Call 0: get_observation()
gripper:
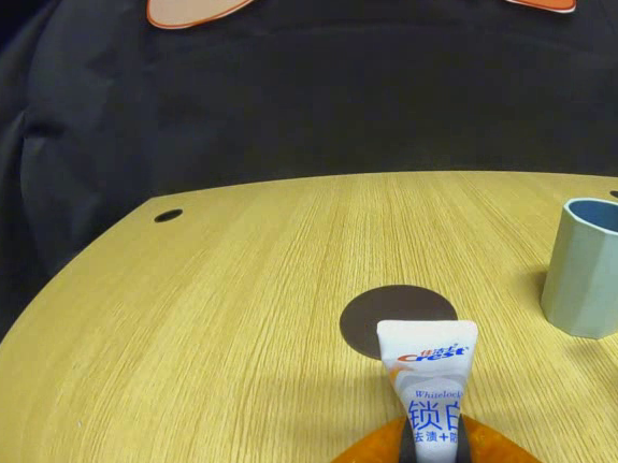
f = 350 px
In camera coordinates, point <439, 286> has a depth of 315 millimeters.
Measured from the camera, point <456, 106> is 422 millimeters away.
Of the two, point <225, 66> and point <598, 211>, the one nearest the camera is point <598, 211>.
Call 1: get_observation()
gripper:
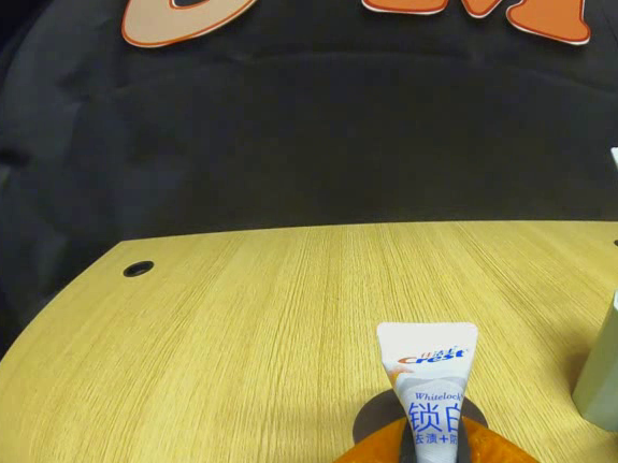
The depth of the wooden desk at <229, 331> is 396 millimeters.
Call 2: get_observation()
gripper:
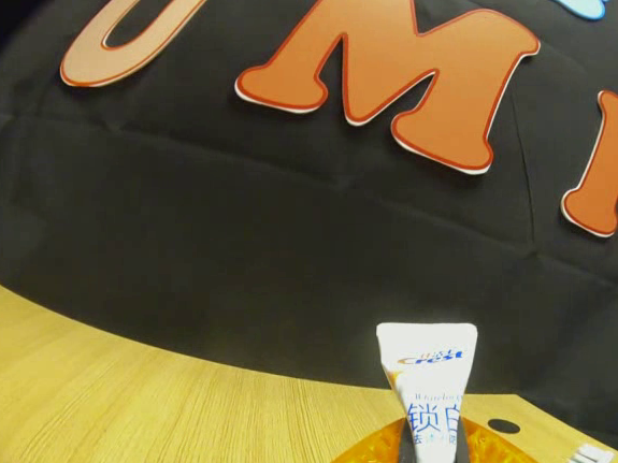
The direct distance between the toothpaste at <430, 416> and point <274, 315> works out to 406 millimeters.
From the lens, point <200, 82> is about 425 millimeters away.
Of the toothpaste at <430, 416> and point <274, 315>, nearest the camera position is the toothpaste at <430, 416>.
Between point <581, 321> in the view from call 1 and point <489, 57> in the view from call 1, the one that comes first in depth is point <581, 321> in the view from call 1.
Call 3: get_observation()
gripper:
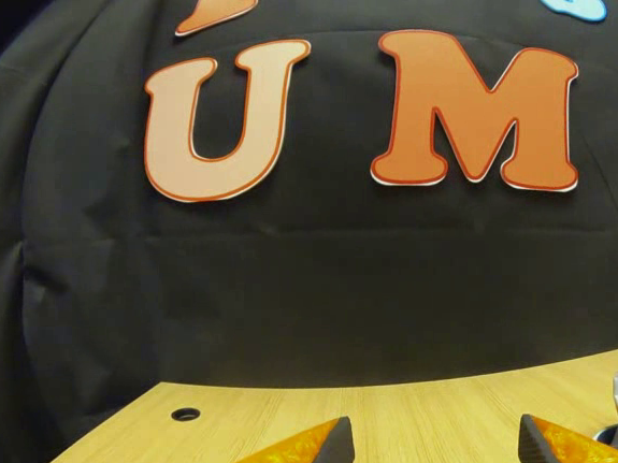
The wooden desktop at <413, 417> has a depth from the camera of 466 millimeters.
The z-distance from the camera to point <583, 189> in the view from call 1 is 545 millimeters.
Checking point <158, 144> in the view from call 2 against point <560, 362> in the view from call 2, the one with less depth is point <158, 144> in the view from call 2.
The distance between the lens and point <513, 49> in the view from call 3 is 480 millimeters.
